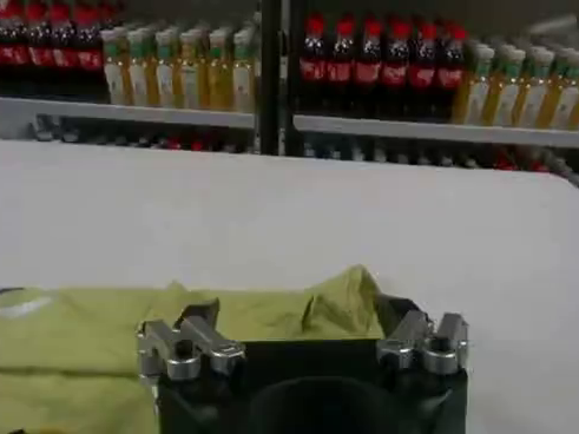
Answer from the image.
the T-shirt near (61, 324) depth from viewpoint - 287 millimeters
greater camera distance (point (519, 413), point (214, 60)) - point (214, 60)
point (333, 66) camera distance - 1028 millimeters
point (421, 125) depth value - 1037 millimeters
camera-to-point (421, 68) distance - 1008 millimeters
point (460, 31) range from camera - 984 millimeters
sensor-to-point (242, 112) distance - 1088 millimeters
